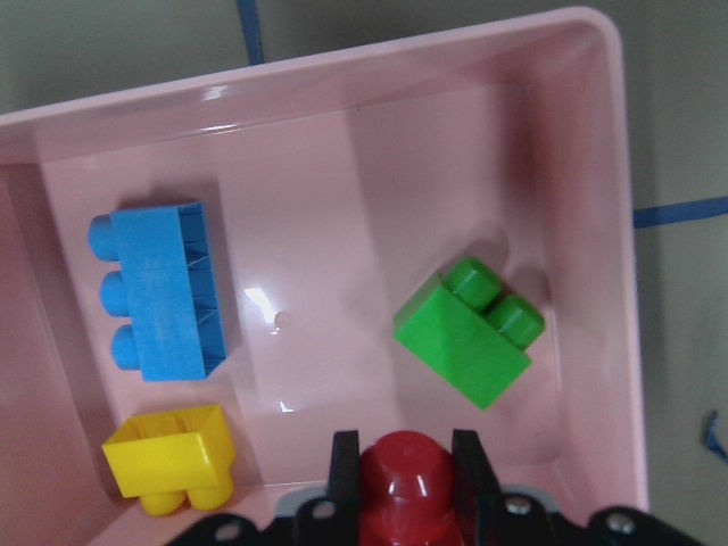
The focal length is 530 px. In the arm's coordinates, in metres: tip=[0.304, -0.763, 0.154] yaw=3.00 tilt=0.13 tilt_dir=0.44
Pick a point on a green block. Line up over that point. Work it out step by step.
Green block: at (466, 334)
Going straight down, the gripper lands at: (406, 467)
Offset right in the picture: about 0.026 m
Offset up in the picture: about 0.009 m
Picture right, in the arm's axes = (cos(yaw), sin(yaw)) = (cos(3.00), sin(3.00)) = (-0.990, 0.141)
Picture up, in the arm's axes = (-sin(yaw), cos(yaw)) = (-0.141, -0.990)
Move = offset right * picture right + offset up * picture up = 0.026 * (-0.990, 0.141) + 0.009 * (-0.141, -0.990) = (-0.027, -0.005) m
Target = tip + move = (0.304, -0.763) + (-0.027, -0.005) = (0.277, -0.768) m
Length of the move = sqrt((-0.027)^2 + (-0.005)^2) = 0.027 m
Already lined up (within 0.02 m)? 0.027 >= 0.02, so no
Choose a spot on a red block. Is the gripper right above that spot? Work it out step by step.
Red block: at (408, 490)
Going straight down, the gripper lands at: (406, 467)
Offset right in the picture: about 0.002 m
Offset up in the picture: about 0.007 m (measured parallel to the ground, though from here the point appears below the landing spot)
Picture right, in the arm's axes = (cos(yaw), sin(yaw)) = (cos(3.00), sin(3.00)) = (-0.990, 0.141)
Picture up, in the arm's axes = (-sin(yaw), cos(yaw)) = (-0.141, -0.990)
Move = offset right * picture right + offset up * picture up = 0.002 * (-0.990, 0.141) + 0.007 * (-0.141, -0.990) = (-0.003, -0.007) m
Target = tip + move = (0.304, -0.763) + (-0.003, -0.007) = (0.301, -0.770) m
Length of the move = sqrt((-0.003)^2 + (-0.007)^2) = 0.008 m
Lined up (within 0.02 m)? 0.008 < 0.02, so yes
